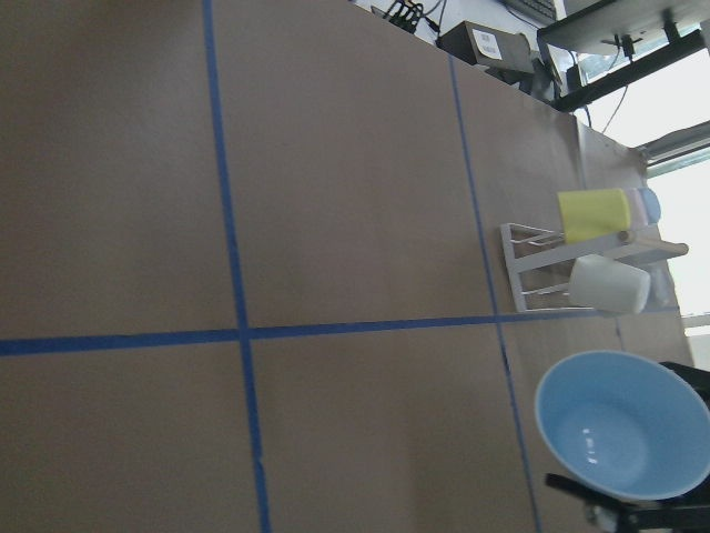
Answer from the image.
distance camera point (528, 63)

106.6 cm.

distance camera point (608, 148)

116.3 cm.

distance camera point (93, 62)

40.5 cm.

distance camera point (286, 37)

55.4 cm.

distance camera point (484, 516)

59.6 cm.

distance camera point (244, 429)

42.3 cm.

